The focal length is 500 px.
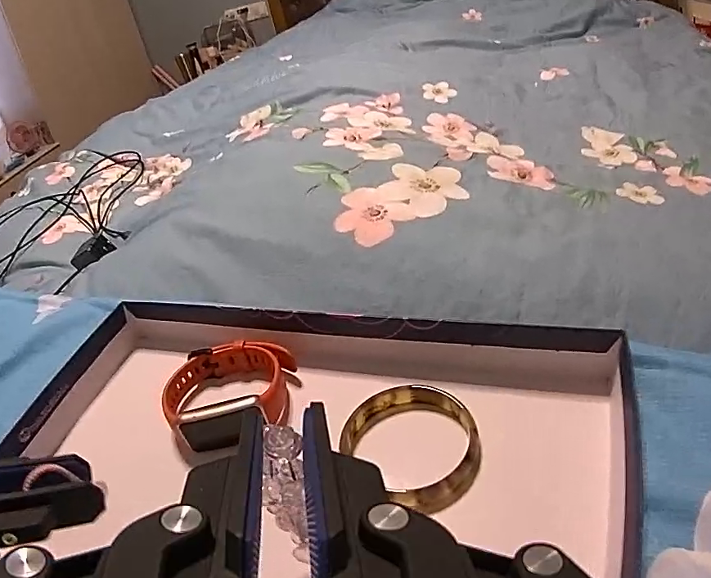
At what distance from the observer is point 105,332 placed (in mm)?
293

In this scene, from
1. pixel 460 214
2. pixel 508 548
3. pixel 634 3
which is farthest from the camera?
pixel 634 3

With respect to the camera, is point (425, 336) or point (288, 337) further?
point (288, 337)

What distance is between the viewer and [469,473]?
0.656ft

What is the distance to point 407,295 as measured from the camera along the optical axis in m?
0.423

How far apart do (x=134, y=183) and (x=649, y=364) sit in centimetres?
90.5

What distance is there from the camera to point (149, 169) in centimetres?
93.3

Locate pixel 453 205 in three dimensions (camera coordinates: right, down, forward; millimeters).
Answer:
(99, -82, 493)

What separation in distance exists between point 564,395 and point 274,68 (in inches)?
49.47

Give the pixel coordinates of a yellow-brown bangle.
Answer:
(414, 445)

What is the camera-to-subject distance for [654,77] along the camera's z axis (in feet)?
2.709

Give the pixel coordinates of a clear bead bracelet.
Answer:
[285,474]

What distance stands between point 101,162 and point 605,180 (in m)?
1.003

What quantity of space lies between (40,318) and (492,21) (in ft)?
4.784

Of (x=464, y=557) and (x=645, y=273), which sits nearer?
(x=464, y=557)

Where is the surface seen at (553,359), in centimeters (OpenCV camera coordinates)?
(9.4, 3.2, 22.4)

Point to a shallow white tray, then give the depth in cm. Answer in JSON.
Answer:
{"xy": [537, 470], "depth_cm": 19.8}

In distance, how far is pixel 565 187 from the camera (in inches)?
20.78

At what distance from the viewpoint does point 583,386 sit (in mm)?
222

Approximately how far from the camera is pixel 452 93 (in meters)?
0.799

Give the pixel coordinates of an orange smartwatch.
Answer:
(231, 388)
